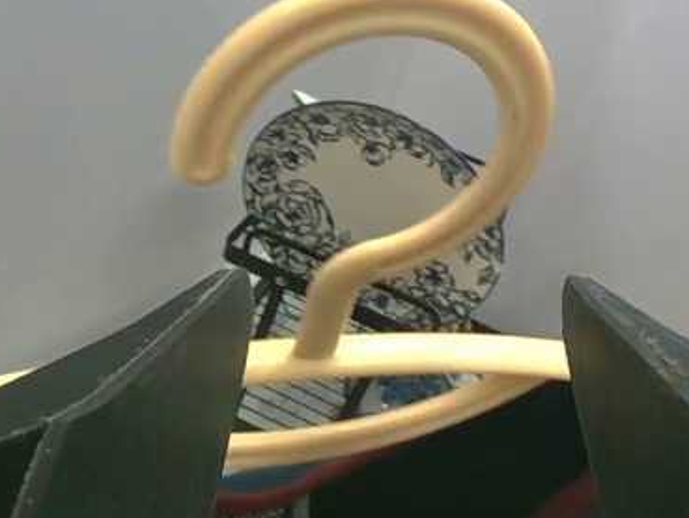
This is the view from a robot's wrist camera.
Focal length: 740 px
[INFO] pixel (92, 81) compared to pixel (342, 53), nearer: Pixel (92, 81).
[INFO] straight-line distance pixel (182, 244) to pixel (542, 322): 19 inches.
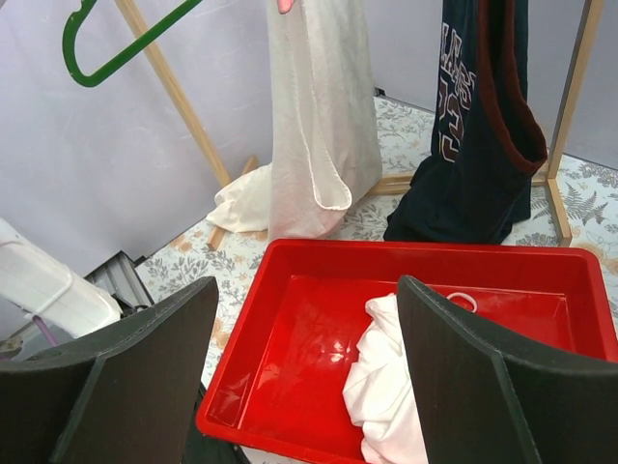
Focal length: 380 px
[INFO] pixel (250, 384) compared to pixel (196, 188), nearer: Pixel (250, 384).
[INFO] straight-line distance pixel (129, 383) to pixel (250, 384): 19 inches.
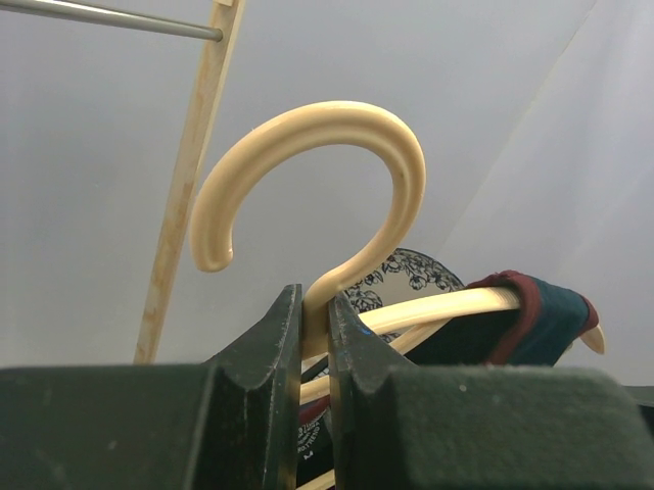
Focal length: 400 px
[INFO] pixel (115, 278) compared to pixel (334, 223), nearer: Pixel (115, 278).
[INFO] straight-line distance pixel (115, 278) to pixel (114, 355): 6 inches.
